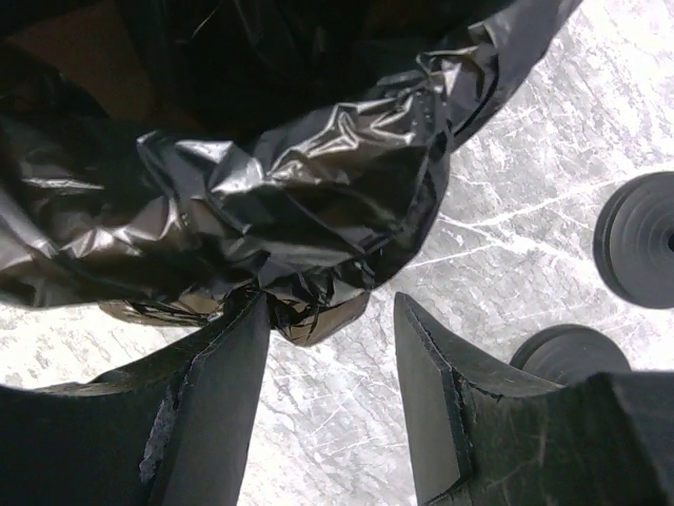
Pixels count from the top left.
- the black plastic trash bag at 166,192 left or right of hand: Left
- viewer distance to the black plastic trash bag at 166,192: 0.08 m
